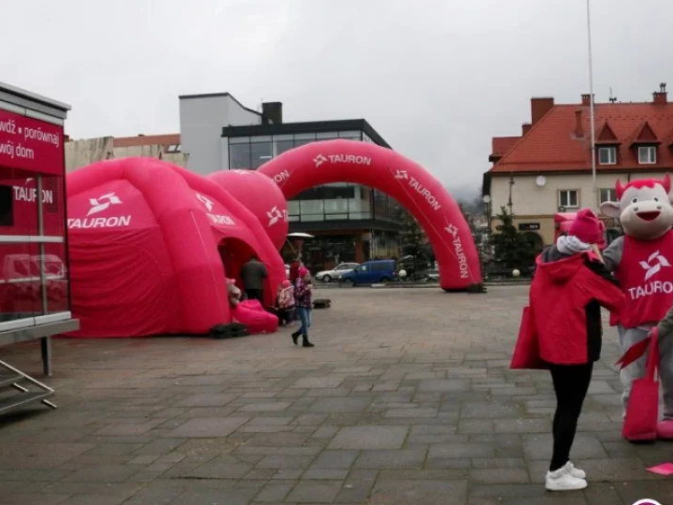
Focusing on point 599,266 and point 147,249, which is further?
point 147,249

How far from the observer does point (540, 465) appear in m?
5.51

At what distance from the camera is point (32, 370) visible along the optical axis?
10.9 m

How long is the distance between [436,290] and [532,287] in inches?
957

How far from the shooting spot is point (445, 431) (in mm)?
6604

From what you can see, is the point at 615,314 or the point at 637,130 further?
the point at 637,130

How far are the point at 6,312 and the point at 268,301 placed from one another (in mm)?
8687

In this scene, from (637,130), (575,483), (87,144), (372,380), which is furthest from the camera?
(637,130)

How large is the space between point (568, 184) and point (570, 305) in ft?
153

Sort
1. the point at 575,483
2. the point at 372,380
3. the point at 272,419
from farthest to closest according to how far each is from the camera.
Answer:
1. the point at 372,380
2. the point at 272,419
3. the point at 575,483

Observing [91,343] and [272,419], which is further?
[91,343]

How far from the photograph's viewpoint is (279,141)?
54644 millimetres

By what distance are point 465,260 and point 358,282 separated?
14.9 meters

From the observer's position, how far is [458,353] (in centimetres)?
1128

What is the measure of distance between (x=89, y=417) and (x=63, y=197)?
3710 mm

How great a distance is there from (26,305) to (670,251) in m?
7.18

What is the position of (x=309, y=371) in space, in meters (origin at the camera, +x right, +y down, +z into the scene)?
(-0.34, 1.52, 10.07)

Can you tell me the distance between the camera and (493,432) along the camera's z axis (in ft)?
21.3

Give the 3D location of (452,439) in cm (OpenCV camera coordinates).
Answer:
(93, 149, 634)

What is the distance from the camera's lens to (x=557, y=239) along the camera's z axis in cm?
544

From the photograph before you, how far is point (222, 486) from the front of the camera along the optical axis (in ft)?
17.4

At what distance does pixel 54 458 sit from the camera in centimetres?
619

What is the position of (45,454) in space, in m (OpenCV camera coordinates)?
(-2.36, 1.63, 6.35)
